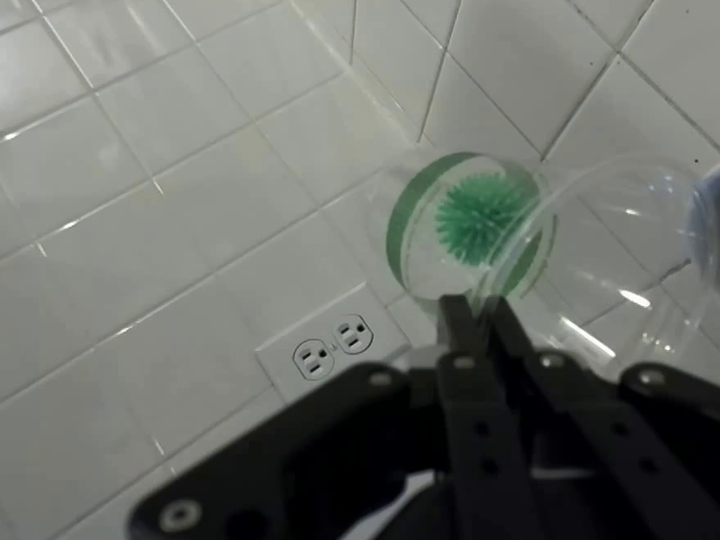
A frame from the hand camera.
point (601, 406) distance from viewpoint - 10.3 centimeters
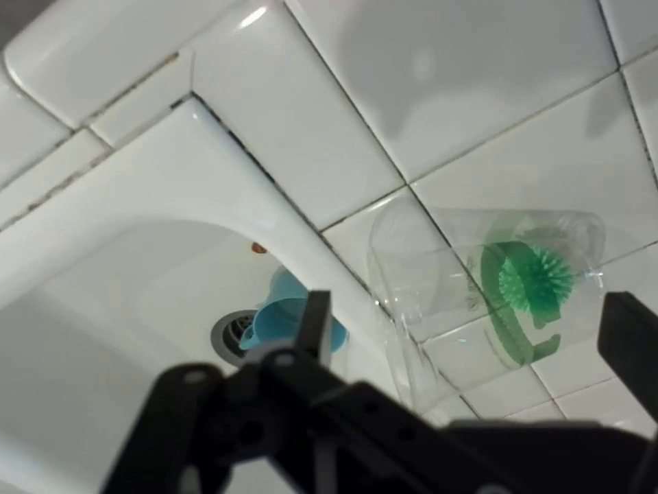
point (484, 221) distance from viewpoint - 27.3 centimeters
